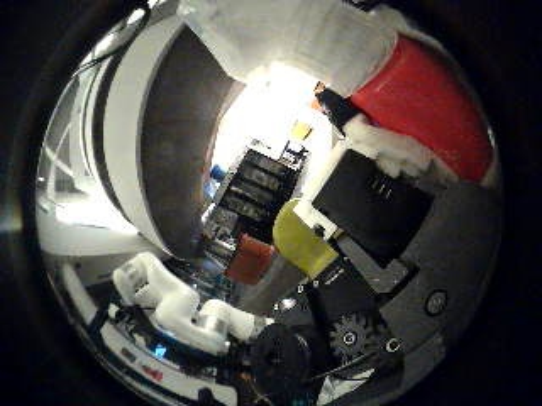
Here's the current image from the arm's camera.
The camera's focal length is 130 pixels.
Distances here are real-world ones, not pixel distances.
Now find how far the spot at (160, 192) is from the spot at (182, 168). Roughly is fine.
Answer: 0.6 meters
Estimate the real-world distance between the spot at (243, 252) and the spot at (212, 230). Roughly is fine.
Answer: 2.7 meters
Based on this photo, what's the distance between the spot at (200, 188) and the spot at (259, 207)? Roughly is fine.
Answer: 1.7 meters
